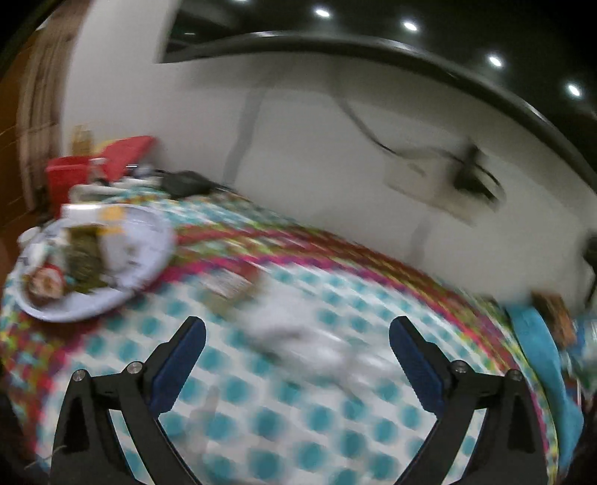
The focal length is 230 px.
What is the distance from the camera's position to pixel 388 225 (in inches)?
14.68

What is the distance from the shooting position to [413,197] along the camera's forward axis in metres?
0.334

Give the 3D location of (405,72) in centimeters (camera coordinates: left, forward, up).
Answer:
(-17.1, 24.9, 28.6)

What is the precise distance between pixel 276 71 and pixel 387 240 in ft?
1.240

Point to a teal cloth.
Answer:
[544,358]

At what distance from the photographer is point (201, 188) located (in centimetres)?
43.4

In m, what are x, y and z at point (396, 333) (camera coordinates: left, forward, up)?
(-0.048, 0.101, -0.039)

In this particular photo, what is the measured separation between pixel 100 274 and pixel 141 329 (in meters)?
0.102

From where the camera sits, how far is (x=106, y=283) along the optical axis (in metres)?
0.196

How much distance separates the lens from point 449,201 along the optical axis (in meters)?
0.307

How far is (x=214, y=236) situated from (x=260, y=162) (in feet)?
0.615

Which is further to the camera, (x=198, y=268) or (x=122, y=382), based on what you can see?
(x=198, y=268)

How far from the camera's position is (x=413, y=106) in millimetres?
271

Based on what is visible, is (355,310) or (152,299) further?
(355,310)

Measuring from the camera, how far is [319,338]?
0.177m

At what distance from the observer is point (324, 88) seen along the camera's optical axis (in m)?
0.315

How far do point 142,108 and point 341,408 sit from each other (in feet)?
2.796

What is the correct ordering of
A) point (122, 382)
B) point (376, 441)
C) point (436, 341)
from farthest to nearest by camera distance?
point (436, 341), point (376, 441), point (122, 382)

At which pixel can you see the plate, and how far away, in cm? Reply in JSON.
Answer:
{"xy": [149, 276], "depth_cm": 19.5}
